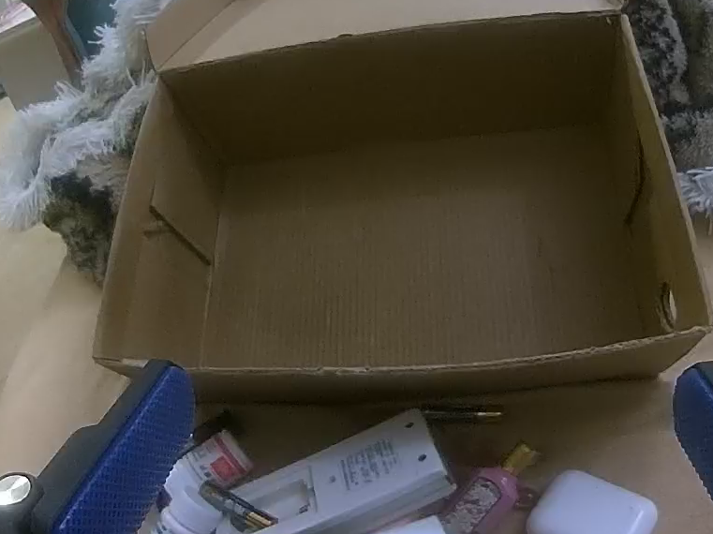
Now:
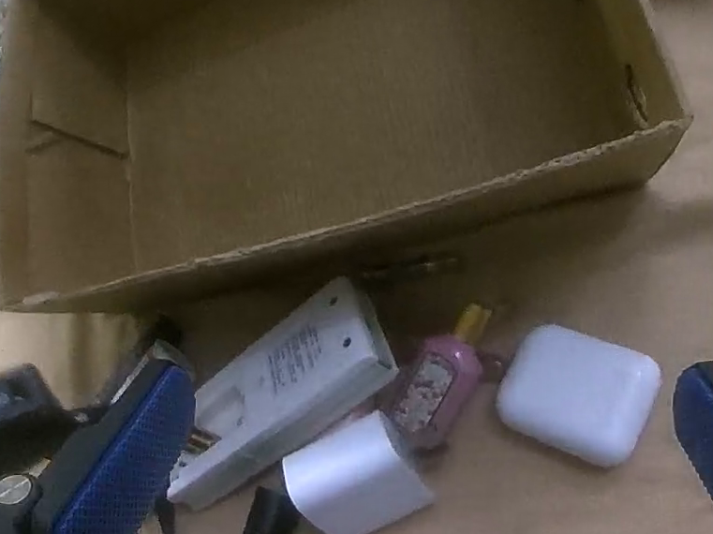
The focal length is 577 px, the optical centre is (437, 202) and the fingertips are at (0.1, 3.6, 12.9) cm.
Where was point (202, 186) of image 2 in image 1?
[282, 309]
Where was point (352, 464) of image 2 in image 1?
out of view
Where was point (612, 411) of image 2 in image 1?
out of view
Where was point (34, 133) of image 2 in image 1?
[150, 218]
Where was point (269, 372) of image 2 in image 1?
[342, 473]
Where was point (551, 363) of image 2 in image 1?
[575, 498]
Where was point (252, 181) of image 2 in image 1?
[331, 315]
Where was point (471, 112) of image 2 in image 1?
[530, 300]
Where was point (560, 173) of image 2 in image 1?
[603, 357]
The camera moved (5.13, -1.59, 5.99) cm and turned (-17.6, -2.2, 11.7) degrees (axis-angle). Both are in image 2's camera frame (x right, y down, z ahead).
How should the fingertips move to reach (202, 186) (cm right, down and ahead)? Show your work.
In image 1: (282, 309)
Lens distortion: too large to triangulate
Estimated depth ≈ 30.1 cm
Right of the camera ≈ -13.0 cm
Down from the camera ≈ -0.9 cm
From the fingertips = (right, down, depth) - fingertips = (-13.0, -0.9, 30.1) - (0.1, 3.6, 12.9) = (-13.1, -4.5, 17.2) cm
Would closing now pinch that exact spot? no
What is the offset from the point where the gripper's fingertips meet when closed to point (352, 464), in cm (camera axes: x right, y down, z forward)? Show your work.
In image 1: out of view, so can't triangulate
Estimated depth ≈ 18.2 cm
Right of the camera ≈ -2.9 cm
Down from the camera ≈ 9.0 cm
From the fingertips = (right, down, depth) - fingertips = (-2.9, 9.0, 18.2) - (0.1, 3.6, 12.9) = (-3.0, 5.4, 5.3) cm
Would closing now pinch that exact spot? no
